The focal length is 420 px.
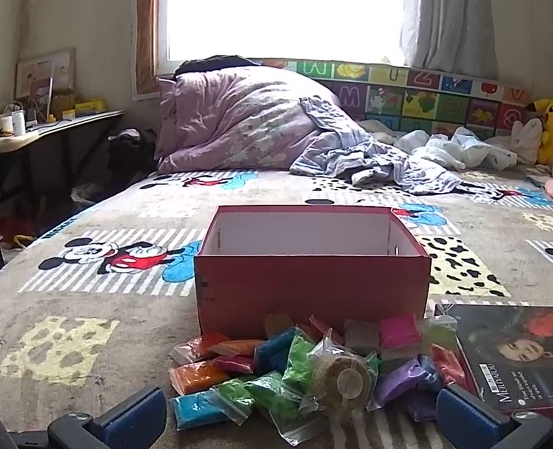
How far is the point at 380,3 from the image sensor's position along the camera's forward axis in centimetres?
182.2

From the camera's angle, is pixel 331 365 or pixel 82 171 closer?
pixel 331 365

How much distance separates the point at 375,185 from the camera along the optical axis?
1.268 m

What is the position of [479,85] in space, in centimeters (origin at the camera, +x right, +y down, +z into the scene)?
(98.7, -72.8, 184.9)

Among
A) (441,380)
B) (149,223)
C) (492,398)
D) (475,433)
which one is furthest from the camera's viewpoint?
(149,223)

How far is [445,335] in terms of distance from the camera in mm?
429

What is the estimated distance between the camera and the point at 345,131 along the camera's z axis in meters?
1.508

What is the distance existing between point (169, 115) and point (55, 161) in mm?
925

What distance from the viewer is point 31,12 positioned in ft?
6.061

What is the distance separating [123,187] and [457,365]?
168.3 cm

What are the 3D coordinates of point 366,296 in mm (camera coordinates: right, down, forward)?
(105, 84, 482)

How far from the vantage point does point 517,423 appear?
0.266 ft

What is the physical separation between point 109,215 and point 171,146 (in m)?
0.620

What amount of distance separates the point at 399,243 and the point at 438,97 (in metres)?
1.584

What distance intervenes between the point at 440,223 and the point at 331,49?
1.311 meters

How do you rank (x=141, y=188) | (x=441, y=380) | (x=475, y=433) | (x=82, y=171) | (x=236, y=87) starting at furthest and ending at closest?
(x=82, y=171) → (x=236, y=87) → (x=141, y=188) → (x=441, y=380) → (x=475, y=433)

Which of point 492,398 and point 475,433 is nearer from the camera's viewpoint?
point 475,433

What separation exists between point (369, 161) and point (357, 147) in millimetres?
103

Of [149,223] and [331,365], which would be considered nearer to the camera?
[331,365]

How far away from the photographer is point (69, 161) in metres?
2.066

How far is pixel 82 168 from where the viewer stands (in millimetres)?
2071

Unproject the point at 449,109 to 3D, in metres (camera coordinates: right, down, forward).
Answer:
(0.843, -0.600, 1.925)

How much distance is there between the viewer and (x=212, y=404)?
1.209 feet
